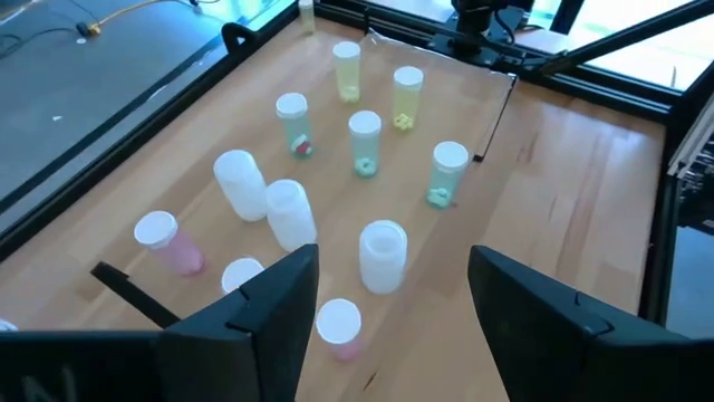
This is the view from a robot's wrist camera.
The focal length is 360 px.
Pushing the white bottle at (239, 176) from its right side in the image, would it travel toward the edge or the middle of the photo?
The edge

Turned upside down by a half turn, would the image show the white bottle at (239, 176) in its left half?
No

